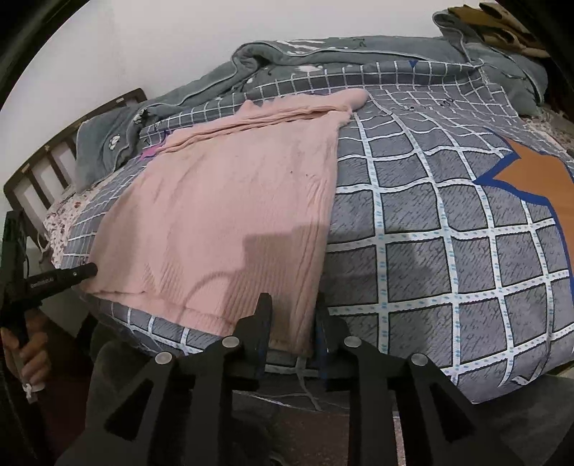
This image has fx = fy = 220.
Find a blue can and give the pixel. not in frame
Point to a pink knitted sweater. (233, 214)
